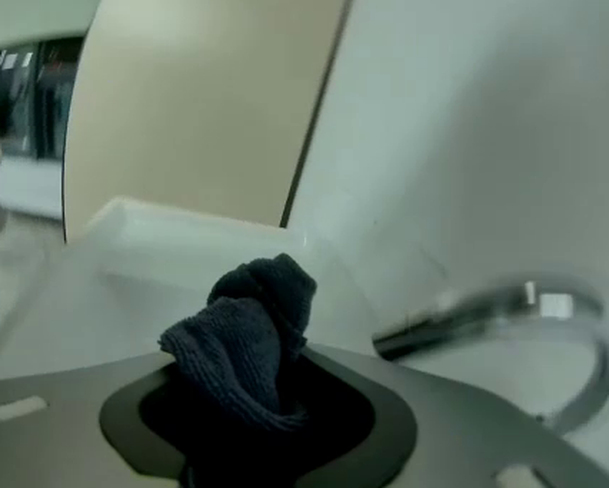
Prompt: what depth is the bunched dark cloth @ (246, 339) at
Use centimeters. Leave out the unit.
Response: 7.5

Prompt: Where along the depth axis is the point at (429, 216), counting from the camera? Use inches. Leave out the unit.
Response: 10.7

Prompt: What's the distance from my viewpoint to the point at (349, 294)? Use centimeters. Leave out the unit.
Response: 37.5

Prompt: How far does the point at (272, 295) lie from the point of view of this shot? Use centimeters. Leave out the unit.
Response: 9.1

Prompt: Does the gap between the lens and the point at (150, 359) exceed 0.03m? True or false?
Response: True.

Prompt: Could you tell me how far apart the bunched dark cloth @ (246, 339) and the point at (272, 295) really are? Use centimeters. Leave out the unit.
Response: 2.2

